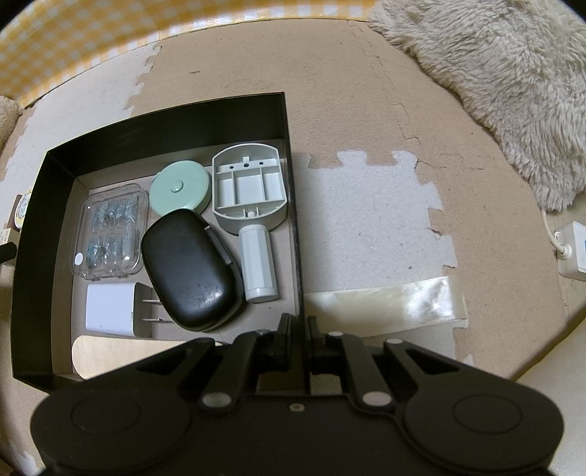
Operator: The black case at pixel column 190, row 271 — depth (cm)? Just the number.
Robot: 15.1
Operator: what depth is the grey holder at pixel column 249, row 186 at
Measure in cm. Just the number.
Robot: 17.8
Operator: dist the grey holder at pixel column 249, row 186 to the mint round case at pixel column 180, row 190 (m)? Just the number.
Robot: 0.055
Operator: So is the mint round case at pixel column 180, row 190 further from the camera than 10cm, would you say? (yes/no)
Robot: Yes
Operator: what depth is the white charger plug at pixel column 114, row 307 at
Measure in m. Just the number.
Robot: 0.148
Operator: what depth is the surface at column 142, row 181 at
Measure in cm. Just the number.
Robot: 20.1
